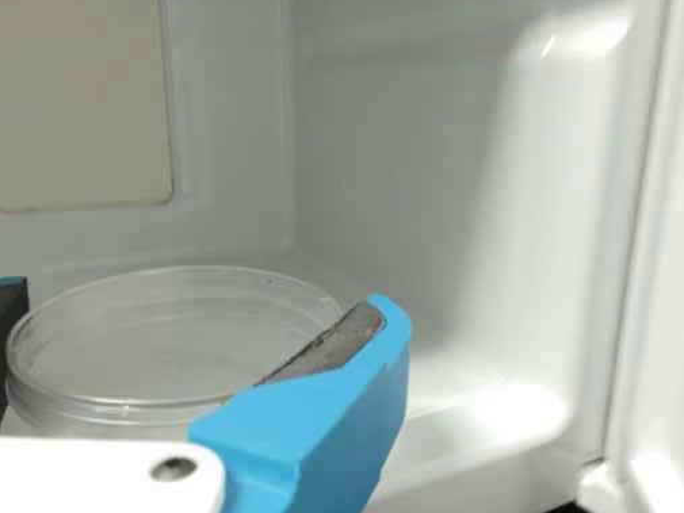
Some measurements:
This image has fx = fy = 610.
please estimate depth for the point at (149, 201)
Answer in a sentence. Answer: In camera coordinates, the point at (149, 201) has a depth of 0.394 metres.
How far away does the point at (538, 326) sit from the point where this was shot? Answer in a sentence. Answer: From the lens, the point at (538, 326) is about 0.234 metres away.
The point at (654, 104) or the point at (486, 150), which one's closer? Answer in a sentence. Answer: In the depth comparison of the point at (486, 150) and the point at (654, 104), the closer one is the point at (654, 104).
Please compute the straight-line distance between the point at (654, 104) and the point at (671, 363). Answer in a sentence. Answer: The vector from the point at (654, 104) to the point at (671, 363) has a length of 0.080 metres.
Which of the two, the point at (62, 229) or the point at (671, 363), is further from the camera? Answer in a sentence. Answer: In this photo, of the point at (62, 229) and the point at (671, 363), the more distant one is the point at (62, 229).
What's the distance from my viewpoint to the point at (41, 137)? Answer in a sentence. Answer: Along the camera's viewing axis, the point at (41, 137) is 0.361 metres out.
